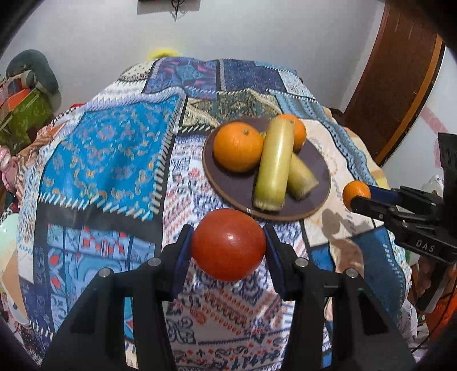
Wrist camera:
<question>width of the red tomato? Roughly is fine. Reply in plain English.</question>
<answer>Something like 4cm.</answer>
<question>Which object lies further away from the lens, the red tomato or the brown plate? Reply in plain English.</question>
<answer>The brown plate is more distant.</answer>
